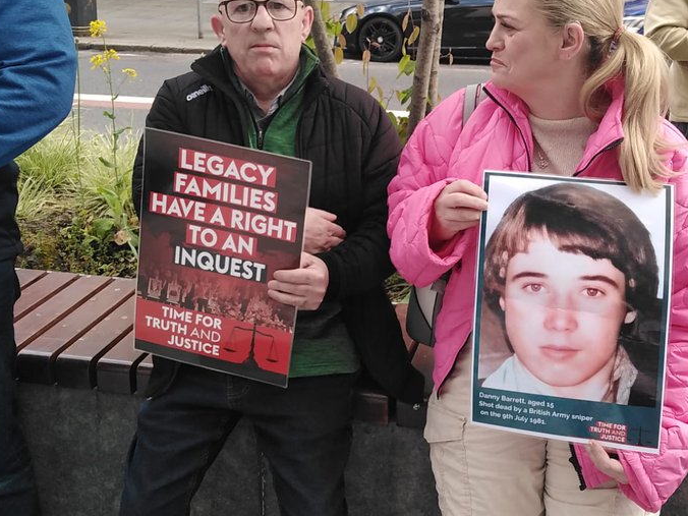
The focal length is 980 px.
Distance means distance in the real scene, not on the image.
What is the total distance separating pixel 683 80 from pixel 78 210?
9.41ft

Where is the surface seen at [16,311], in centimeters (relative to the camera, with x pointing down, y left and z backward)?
(16, 97, -299)

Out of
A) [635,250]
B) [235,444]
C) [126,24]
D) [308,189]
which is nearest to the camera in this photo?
[635,250]

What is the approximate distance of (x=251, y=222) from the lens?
7.14 ft

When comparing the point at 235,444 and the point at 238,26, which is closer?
the point at 238,26

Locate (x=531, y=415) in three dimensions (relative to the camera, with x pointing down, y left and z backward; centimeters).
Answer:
(31, -37, -190)

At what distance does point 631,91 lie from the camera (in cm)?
190

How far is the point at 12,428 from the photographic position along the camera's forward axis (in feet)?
8.46

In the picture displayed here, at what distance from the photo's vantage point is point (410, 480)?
99.2 inches

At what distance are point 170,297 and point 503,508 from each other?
885mm

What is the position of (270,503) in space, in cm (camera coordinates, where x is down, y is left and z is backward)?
(66, 20, -266)

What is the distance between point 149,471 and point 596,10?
4.73 ft

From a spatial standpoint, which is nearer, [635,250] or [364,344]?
[635,250]

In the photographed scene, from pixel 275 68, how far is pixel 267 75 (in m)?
0.03

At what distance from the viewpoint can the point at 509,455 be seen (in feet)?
6.77

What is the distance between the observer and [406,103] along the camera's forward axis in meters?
4.03

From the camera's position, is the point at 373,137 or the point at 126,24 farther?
the point at 126,24

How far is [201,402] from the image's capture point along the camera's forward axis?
233 cm

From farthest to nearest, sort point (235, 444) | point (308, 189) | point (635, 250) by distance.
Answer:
point (235, 444) → point (308, 189) → point (635, 250)

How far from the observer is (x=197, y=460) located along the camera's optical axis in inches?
92.6

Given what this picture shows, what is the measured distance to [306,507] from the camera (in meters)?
2.29

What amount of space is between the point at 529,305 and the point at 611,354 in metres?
0.18

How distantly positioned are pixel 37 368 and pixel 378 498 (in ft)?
3.18
